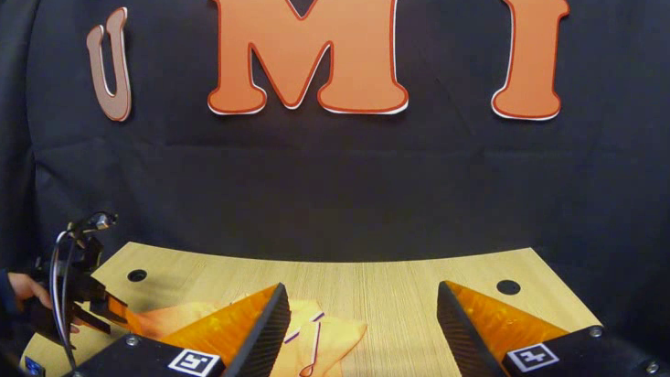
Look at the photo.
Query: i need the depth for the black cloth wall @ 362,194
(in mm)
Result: ~552 mm
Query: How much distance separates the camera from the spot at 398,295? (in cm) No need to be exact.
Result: ~53 cm
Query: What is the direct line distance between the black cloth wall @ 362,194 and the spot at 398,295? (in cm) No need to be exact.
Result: ~24 cm
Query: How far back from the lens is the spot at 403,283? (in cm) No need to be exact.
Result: ~57 cm
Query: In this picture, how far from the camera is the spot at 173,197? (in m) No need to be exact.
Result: ~0.59 m
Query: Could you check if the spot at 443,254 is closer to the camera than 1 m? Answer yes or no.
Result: yes
